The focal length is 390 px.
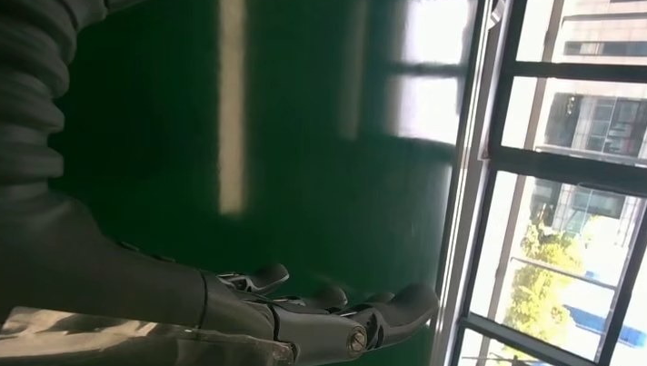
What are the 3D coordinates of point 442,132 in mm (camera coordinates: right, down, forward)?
(189, -81, 621)

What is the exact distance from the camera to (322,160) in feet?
1.385

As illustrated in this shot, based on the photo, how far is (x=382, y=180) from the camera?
519 millimetres

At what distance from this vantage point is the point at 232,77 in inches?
12.64

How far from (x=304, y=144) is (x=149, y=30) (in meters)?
0.175

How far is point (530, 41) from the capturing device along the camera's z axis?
8.064 feet

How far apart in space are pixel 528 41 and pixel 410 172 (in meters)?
2.394

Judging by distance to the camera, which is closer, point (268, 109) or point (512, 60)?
point (268, 109)

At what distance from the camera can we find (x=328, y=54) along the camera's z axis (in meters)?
0.395

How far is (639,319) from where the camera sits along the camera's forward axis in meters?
2.145

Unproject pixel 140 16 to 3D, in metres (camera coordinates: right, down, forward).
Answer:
(-0.121, -0.110, 0.262)

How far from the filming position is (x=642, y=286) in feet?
7.003

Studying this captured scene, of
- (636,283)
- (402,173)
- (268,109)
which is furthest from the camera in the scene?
(636,283)

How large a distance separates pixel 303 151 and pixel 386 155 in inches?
6.15

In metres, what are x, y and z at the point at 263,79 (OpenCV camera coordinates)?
(-0.051, -0.090, 0.345)

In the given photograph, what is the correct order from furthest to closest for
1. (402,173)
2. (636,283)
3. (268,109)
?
(636,283) > (402,173) > (268,109)

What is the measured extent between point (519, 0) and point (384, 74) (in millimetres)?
2468

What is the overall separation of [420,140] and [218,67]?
346mm

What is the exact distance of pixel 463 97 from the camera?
657mm

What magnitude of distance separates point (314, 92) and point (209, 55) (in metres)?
0.119

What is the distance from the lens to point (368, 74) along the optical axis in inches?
17.73

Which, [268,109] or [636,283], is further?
[636,283]

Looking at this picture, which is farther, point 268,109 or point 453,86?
point 453,86
